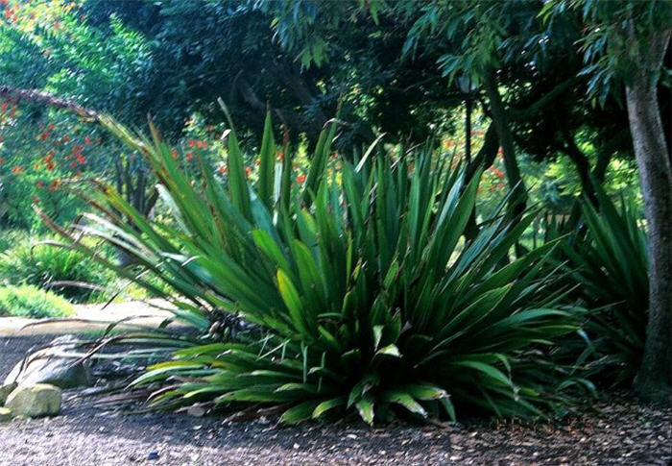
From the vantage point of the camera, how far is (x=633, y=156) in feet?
36.5

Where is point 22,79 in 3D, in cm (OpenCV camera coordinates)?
(-418, -205, 1255)

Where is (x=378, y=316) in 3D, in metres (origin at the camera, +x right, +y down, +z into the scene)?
(0.24, 0.46, 5.19)

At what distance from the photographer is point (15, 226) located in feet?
68.4

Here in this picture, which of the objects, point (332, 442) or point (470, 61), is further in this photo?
point (470, 61)

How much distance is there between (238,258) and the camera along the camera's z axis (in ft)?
18.9

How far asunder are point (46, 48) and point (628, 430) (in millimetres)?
9538

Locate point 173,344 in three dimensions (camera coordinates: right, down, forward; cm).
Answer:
(-105, 72, 607)

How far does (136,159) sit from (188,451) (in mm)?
8033

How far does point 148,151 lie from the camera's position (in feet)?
20.0

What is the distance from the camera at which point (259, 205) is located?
5957mm

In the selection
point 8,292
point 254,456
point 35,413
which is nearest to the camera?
point 254,456

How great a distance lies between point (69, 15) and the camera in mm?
11891

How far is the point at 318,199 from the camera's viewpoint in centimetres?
523

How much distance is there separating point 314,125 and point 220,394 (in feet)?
16.2

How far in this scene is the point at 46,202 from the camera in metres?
18.0

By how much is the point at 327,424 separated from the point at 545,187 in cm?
1122

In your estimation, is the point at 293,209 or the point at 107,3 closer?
the point at 293,209

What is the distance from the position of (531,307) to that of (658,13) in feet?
7.55

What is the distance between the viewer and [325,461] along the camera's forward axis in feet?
14.2

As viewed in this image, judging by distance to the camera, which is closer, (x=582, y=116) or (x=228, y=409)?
(x=228, y=409)

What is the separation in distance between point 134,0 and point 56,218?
27.7ft

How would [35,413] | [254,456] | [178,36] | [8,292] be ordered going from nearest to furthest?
[254,456], [35,413], [178,36], [8,292]
